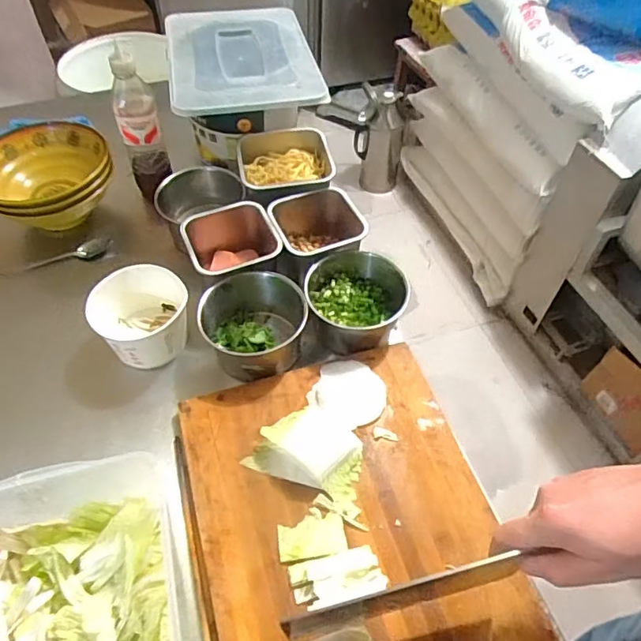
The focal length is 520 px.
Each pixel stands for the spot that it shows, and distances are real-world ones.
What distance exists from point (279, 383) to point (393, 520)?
21.0cm

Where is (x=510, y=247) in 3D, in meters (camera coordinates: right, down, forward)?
(0.626, -0.241, 1.729)

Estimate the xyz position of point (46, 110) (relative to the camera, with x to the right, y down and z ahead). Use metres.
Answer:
(-0.559, -0.427, 1.068)

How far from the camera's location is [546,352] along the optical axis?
169.4 centimetres

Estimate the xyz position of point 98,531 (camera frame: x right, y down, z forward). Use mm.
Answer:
(-226, 215, 533)

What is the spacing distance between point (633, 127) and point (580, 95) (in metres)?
0.151

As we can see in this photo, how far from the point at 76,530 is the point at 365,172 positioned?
1930 millimetres

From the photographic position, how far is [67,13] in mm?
1959

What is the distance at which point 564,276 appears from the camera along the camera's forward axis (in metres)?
1.454

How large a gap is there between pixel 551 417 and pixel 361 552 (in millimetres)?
1267

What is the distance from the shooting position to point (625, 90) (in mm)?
1254

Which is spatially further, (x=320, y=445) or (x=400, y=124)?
(x=400, y=124)

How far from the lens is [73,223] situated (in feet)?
2.653

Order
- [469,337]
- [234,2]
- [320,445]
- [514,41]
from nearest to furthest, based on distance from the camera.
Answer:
1. [320,445]
2. [514,41]
3. [469,337]
4. [234,2]

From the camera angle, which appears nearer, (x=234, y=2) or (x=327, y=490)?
(x=327, y=490)

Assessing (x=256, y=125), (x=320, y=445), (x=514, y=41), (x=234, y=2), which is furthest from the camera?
(x=234, y=2)

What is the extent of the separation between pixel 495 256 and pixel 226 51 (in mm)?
1262

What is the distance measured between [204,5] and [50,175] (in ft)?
6.514

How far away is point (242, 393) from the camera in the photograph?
0.651 meters

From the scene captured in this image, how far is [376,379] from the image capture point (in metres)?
0.652

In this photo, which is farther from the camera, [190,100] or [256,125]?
[256,125]

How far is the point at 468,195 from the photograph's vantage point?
1.848 metres

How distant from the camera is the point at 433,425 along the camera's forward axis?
618 millimetres
